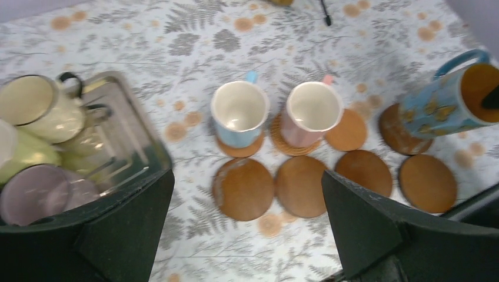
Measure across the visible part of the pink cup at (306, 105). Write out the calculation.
Physical size ~ 8.6 cm
Edge pixels: (298, 85), (320, 138)
Apparent size = sqrt((320 - 298)**2 + (138 - 85)**2) = 57 px
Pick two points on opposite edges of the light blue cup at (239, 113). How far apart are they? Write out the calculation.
Physical size ~ 8.5 cm
Edge pixels: (215, 124), (268, 100)
Apparent size = sqrt((268 - 215)**2 + (124 - 100)**2) = 58 px
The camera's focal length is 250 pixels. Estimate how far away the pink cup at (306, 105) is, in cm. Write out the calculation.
Distance = focal length * physical size / apparent size = 250 * 8.6 / 57 = 37.7 cm
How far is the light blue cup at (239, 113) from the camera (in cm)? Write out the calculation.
Distance = focal length * physical size / apparent size = 250 * 8.5 / 58 = 36.6 cm
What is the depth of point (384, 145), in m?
0.491
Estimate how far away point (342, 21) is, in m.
0.584
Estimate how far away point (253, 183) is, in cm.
43.9
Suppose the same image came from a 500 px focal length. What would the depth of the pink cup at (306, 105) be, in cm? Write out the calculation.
Distance = focal length * physical size / apparent size = 500 * 8.6 / 57 = 75.4 cm
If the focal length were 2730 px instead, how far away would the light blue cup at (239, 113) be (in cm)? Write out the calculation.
Distance = focal length * physical size / apparent size = 2730 * 8.5 / 58 = 400.1 cm
